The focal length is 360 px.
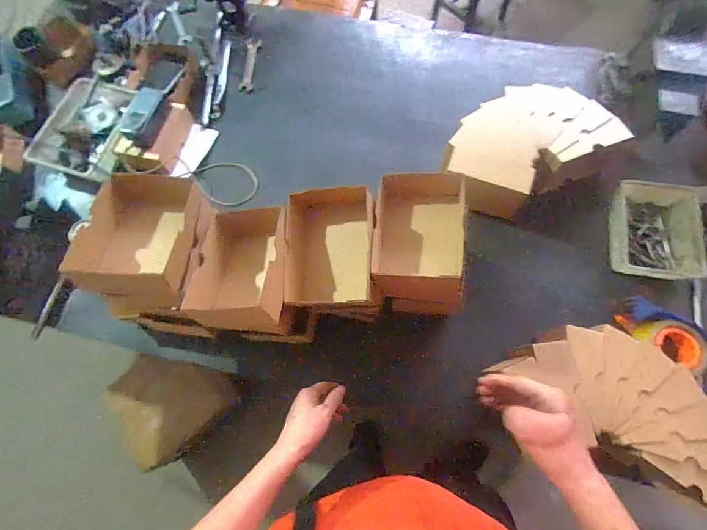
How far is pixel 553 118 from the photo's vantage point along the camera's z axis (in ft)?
2.484

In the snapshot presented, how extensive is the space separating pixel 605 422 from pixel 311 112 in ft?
2.943

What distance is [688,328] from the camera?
65.0 centimetres

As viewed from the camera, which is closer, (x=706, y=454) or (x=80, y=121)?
(x=706, y=454)

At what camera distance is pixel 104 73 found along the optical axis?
94.7 cm

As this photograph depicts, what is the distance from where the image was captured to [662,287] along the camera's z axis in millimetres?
718

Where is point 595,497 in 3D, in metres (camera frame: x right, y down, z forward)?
(0.215, 0.206, 0.323)

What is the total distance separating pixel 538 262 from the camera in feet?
2.418

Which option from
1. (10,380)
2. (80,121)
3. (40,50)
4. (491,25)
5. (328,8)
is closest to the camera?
(10,380)

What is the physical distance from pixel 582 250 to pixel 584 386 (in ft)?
0.917

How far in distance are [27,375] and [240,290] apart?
1.782 ft

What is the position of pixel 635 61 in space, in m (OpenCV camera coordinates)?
(0.634, -0.457, 0.816)

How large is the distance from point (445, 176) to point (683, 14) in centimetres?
67.0

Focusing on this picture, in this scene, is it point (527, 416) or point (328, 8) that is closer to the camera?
point (527, 416)

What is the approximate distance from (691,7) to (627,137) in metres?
0.308

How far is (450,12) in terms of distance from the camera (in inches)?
65.88

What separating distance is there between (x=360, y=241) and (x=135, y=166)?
0.568 metres

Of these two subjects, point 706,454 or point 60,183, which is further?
point 60,183

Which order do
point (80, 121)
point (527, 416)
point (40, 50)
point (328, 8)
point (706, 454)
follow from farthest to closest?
point (328, 8) → point (40, 50) → point (80, 121) → point (706, 454) → point (527, 416)

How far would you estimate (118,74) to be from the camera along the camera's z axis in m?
0.956

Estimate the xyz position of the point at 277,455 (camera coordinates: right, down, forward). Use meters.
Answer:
(-0.092, 0.229, 0.435)

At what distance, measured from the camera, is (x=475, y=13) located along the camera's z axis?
1.698m

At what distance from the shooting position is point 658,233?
759 millimetres
